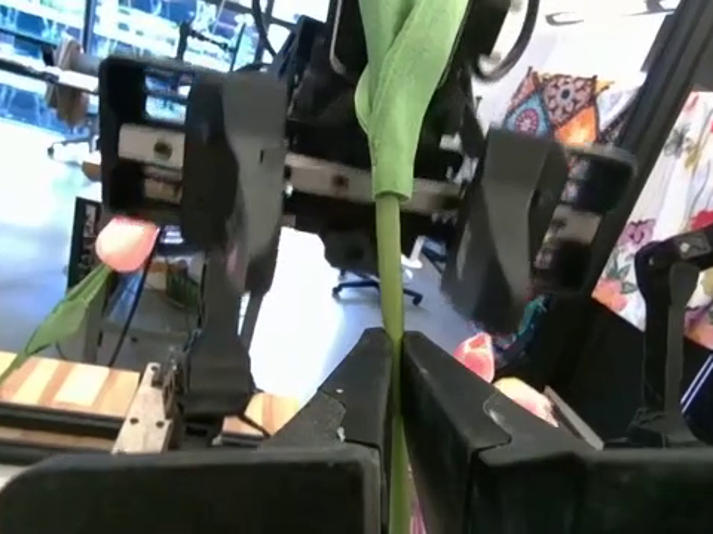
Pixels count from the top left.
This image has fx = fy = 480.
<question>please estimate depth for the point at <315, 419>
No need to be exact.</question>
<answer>I'd say 7cm.</answer>
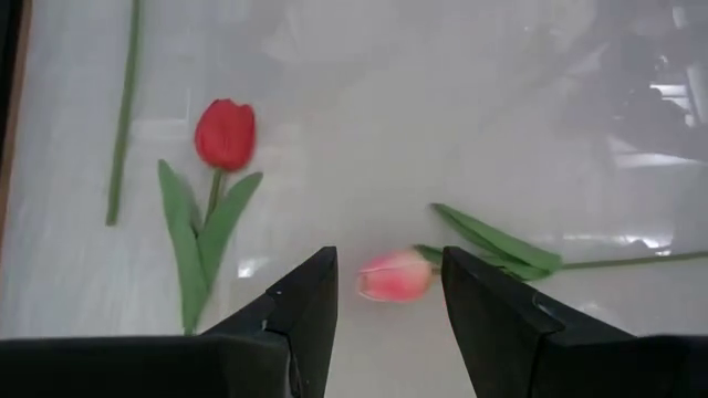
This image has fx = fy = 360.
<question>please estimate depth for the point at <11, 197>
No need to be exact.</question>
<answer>I'd say 21cm.</answer>
